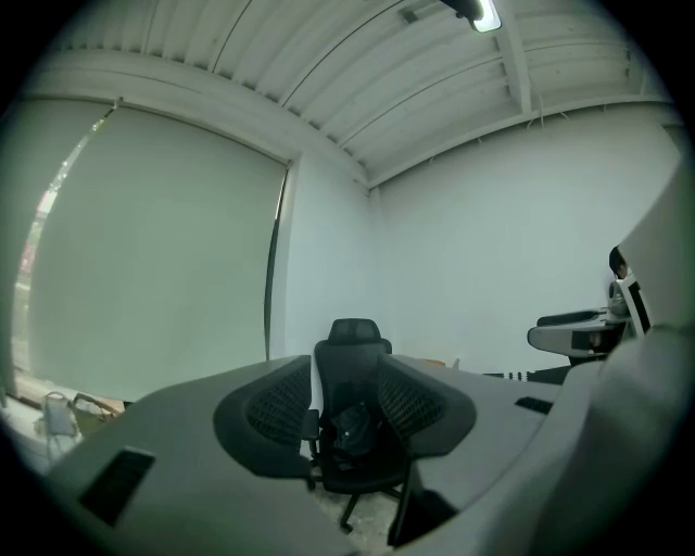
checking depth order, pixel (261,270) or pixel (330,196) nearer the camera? pixel (261,270)
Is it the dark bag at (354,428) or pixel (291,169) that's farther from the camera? pixel (291,169)
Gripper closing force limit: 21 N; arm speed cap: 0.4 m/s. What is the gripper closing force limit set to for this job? 21 N
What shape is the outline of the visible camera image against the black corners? It is roughly circular, with the edges cut off by the frame.
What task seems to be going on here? Probably handling a bag on a seat
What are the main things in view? Office chair, desks, window blinds, bags, gripper fingers, ceiling light, a person
